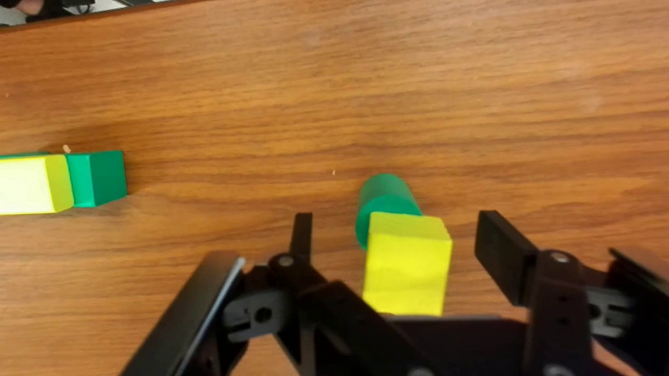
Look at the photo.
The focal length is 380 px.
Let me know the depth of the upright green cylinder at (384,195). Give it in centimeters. 17.5 centimeters or so.
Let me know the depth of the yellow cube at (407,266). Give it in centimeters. The camera is 14.3 centimeters from the yellow cube at (407,266).
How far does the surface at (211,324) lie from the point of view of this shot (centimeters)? Estimated at 9.2 centimeters.
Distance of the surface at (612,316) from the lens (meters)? Maybe 0.114 meters.
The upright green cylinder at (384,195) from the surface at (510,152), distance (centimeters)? Looks like 9.2 centimeters.
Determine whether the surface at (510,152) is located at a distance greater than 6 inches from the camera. yes
